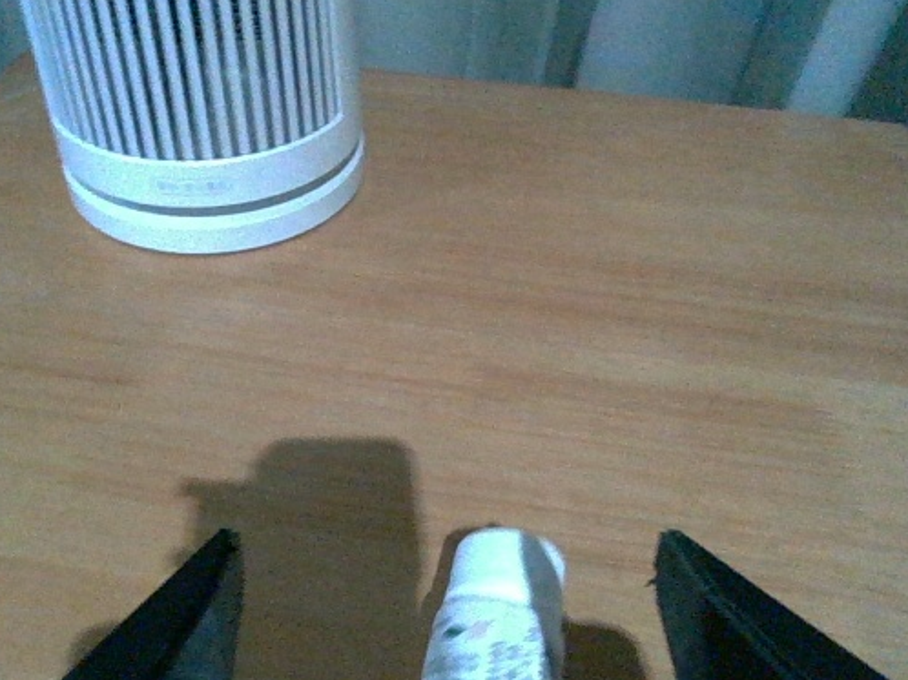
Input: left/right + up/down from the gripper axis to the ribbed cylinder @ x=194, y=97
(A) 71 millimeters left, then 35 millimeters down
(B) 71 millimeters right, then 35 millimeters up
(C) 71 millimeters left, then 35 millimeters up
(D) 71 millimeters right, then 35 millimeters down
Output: (C) 71 millimeters left, then 35 millimeters up
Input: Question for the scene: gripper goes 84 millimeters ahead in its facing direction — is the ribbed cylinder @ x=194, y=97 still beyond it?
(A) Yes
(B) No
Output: (A) Yes
